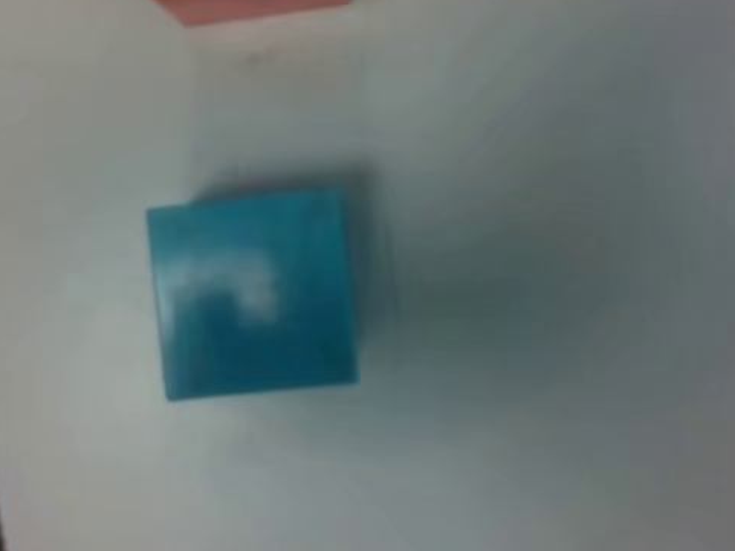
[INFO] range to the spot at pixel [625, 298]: 230 millimetres
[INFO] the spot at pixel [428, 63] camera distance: 226 millimetres
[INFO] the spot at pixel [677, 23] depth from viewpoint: 227 millimetres
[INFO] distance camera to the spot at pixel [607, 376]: 232 millimetres
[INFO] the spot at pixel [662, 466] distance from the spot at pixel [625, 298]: 42 millimetres
